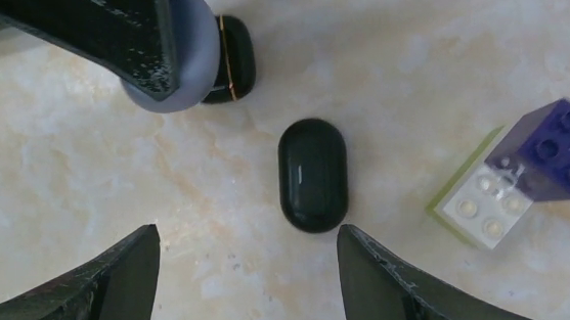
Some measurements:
how much distance between gripper fingers and the purple-and-white toy brick at (533, 172)
A: 5.2 inches B: 11.2 inches C: 51.0 inches D: 23.9 inches
A: 5.2 inches

